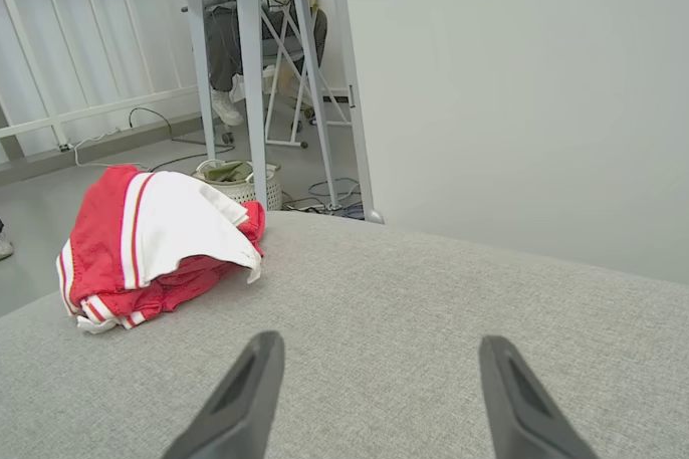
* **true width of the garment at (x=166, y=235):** 115 mm
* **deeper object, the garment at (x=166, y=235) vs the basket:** The basket
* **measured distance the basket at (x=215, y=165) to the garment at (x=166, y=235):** 1393 mm
